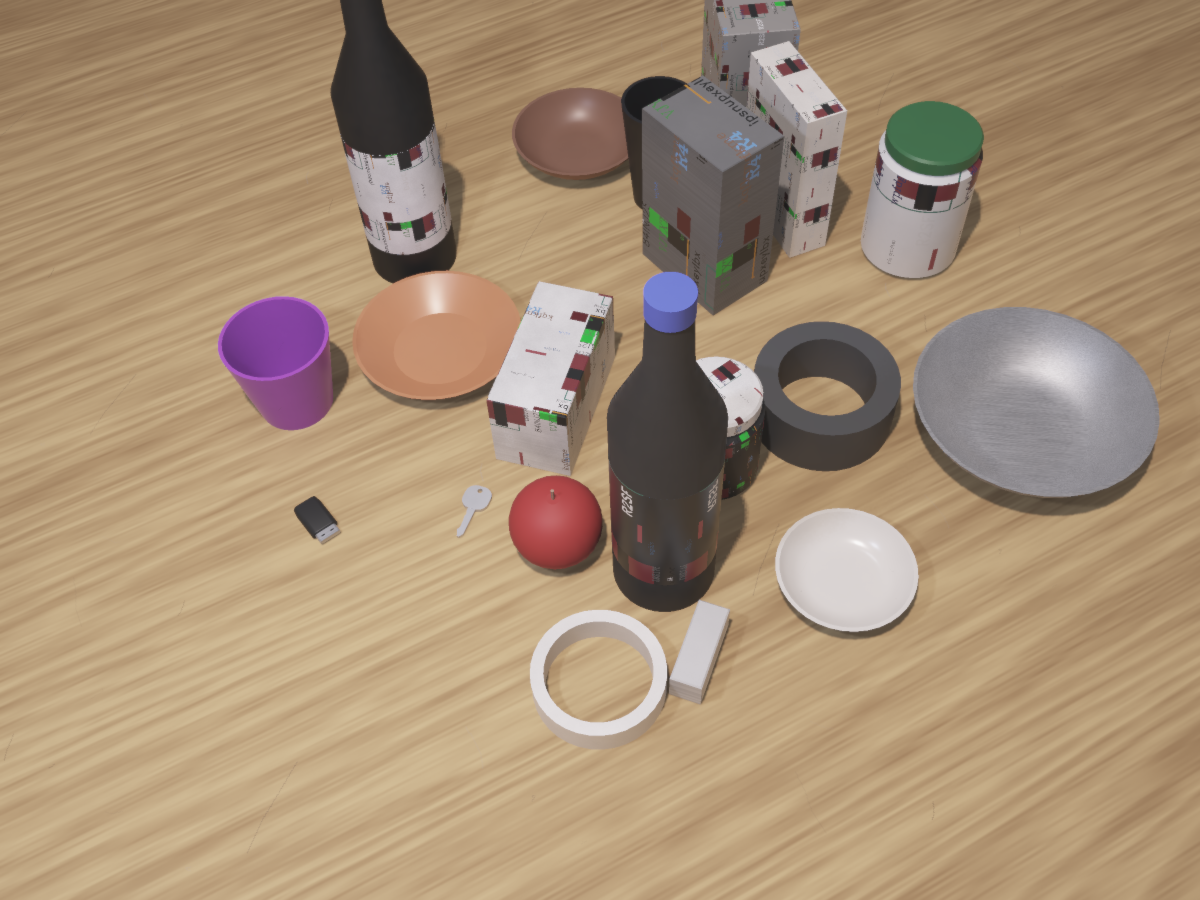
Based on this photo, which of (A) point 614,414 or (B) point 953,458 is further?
(B) point 953,458

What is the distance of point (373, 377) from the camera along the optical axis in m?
1.019

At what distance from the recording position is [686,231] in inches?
40.78

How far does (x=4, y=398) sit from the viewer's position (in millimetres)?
1047

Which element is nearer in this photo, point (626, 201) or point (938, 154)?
point (938, 154)

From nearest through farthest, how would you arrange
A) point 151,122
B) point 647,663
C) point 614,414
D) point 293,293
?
point 614,414
point 647,663
point 293,293
point 151,122

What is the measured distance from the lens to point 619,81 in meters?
1.262

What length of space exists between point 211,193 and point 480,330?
12.62 inches

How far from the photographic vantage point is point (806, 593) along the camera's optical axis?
0.913 meters

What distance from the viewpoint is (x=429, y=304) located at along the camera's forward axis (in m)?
1.083

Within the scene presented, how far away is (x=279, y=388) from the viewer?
0.958m

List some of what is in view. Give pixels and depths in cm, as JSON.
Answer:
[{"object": "plate", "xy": [435, 334], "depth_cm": 106.9}]

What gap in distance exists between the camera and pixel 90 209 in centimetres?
117.6

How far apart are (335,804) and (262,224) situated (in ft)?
1.853

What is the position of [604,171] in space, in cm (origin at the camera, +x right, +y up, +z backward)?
(0.4, 25.5, -114.7)

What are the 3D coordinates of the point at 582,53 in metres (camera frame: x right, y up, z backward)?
(-0.018, 0.408, -1.289)

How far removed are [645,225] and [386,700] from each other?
1.527 feet

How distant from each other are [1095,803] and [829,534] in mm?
256
